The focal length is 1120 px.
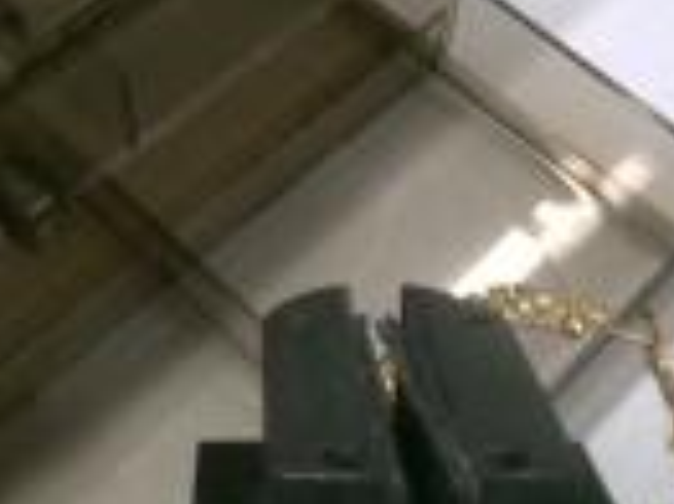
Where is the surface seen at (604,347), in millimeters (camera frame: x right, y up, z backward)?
(48, -17, -204)

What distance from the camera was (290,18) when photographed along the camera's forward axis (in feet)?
0.608

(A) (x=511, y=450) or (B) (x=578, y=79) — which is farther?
(B) (x=578, y=79)

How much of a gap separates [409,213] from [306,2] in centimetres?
4.9

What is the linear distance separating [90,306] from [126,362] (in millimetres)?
12

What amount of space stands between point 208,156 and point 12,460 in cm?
6.3

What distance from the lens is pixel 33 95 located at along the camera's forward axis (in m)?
0.146

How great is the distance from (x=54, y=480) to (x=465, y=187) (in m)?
0.095

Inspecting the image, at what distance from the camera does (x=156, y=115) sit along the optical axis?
17.1 centimetres

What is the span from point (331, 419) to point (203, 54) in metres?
0.098

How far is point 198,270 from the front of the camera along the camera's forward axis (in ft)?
0.674

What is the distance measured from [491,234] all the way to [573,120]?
2.7 centimetres

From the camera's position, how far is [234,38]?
6.92 inches

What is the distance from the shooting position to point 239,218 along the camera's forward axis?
21.0cm

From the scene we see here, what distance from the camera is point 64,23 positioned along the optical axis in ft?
0.467

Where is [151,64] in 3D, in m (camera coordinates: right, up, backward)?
(-0.027, 0.027, -0.163)

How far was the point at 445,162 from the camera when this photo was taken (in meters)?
0.223

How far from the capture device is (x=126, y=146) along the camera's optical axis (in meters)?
0.170

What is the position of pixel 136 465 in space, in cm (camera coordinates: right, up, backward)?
(-3.4, -3.6, -18.4)
